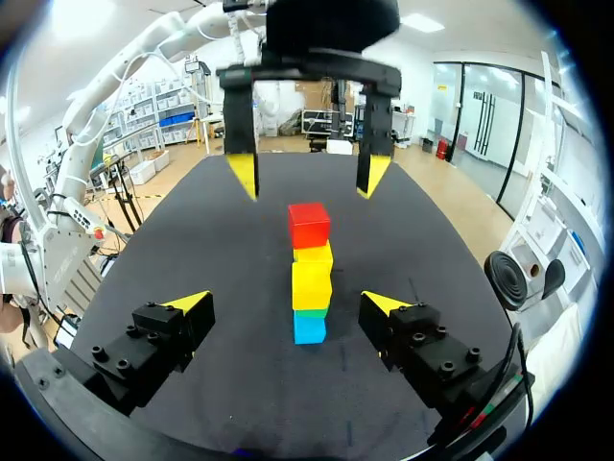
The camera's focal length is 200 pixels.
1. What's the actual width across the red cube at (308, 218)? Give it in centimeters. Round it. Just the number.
3
